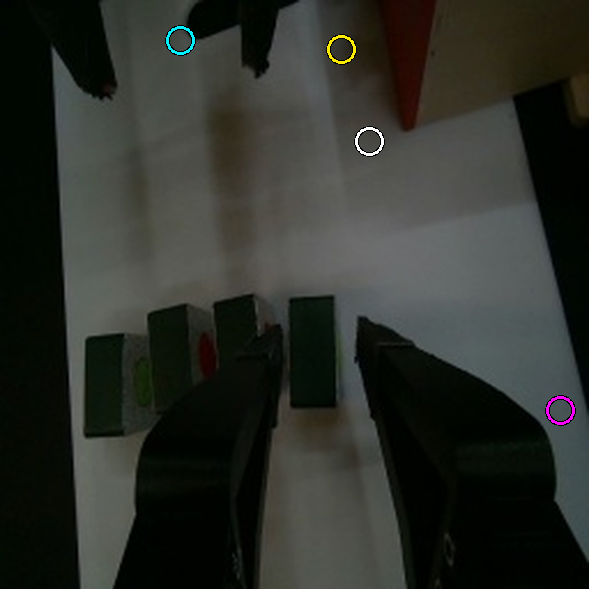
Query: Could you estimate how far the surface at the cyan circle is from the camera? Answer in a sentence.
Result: The distance from the camera to the surface at the cyan circle is 0.233 meters.
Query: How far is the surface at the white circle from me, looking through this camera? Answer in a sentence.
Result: Seen from the camera, the surface at the white circle lies at a depth of 0.204 meters.
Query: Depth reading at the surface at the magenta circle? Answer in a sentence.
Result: The distance from the camera to the surface at the magenta circle comes out to 0.172 meters.
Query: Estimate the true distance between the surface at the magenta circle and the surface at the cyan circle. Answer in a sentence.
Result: Taking depth into account, the surface at the magenta circle and the surface at the cyan circle are 0.269 meters apart.
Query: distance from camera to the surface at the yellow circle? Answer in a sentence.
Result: In camera coordinates, the surface at the yellow circle has a depth of 0.213 meters.
